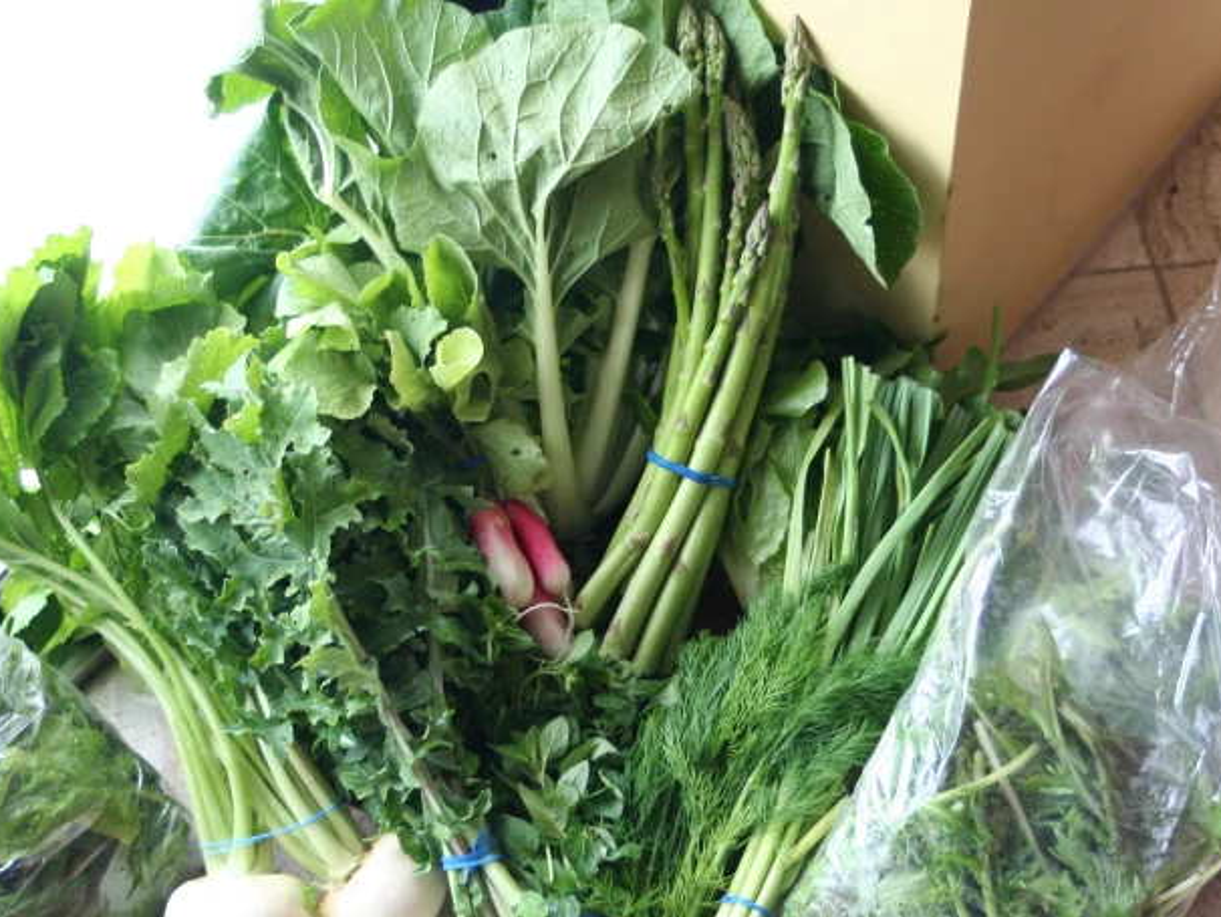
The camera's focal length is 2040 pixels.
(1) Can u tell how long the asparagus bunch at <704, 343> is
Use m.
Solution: 0.267 m.
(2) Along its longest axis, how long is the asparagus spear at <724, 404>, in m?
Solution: 0.261 m.
